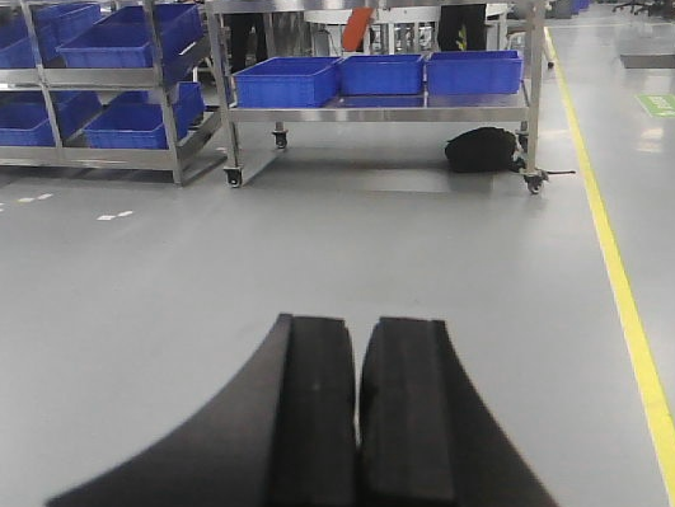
The camera is separated from the point at x=345, y=117 by 2.83 m.
From the viewpoint of this photo, the point at x=464, y=435 is 0.08 m away.
The point at x=111, y=384 lies at roughly 1.66 m from the camera.
The depth of the point at x=304, y=472 is 0.08 m.
